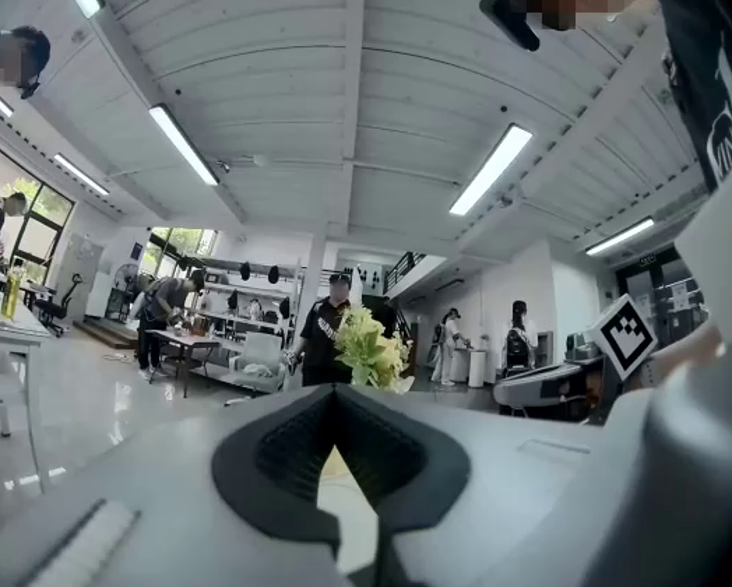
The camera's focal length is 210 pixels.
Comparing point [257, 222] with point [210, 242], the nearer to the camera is point [257, 222].
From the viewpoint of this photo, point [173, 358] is 6.8 feet away.
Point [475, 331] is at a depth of 16.3 feet.
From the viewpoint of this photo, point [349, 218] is 11.7 feet away.
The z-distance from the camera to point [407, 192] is 9.1 feet.
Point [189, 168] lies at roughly 7.1 feet from the camera.
